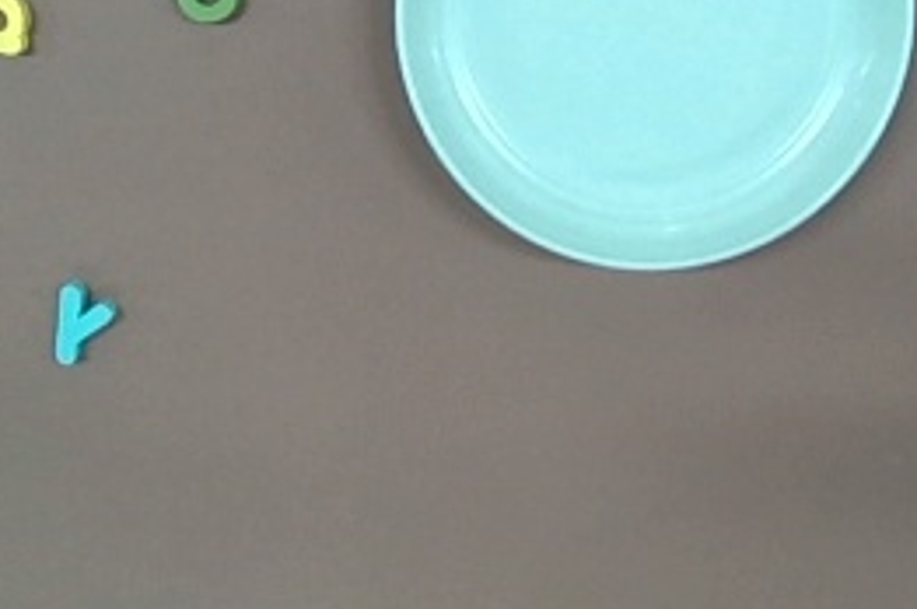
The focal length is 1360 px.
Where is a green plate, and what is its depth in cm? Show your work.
Pixel: (656, 12)
Edges: (393, 10), (915, 10)
Apparent size = 915 - 393 = 522 px
True size ~ 20.0 cm
Depth = focal length * true size / apparent size = 1360 * 20.0 / 522 = 52.1 cm
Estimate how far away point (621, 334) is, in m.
0.573
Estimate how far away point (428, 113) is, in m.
0.530
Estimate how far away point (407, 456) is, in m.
0.586
